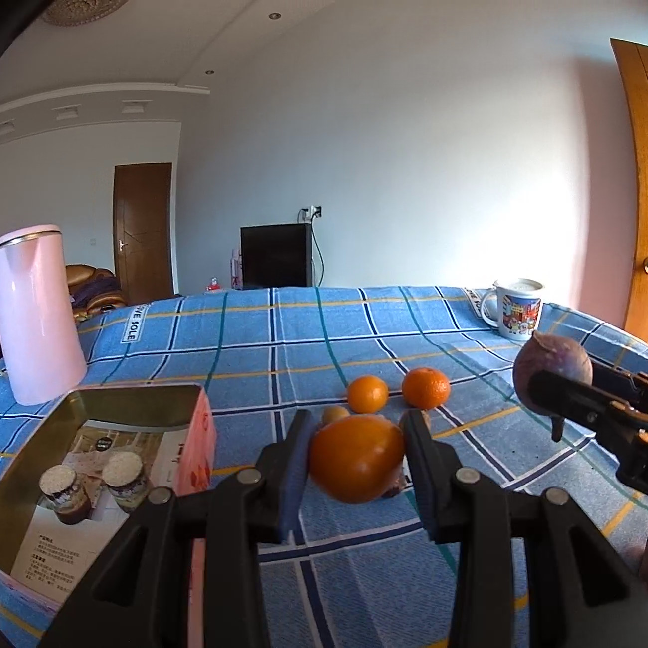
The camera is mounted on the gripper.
Prompt: Is a small leftward camera yaw a good way to centre the dark wrinkled fruit near column 556, row 354? Answer in JSON.
Response: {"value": "no"}

Prompt: If every pixel's y is replaced by the image height minus y, which side of the dark wrinkled fruit near column 556, row 354 does the orange near column 426, row 388 land on, right or left? Answer in JSON.
Response: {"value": "left"}

Prompt: Is a left pan the correct fix for the orange near column 426, row 388 being off-centre? Answer in JSON.
Response: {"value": "no"}

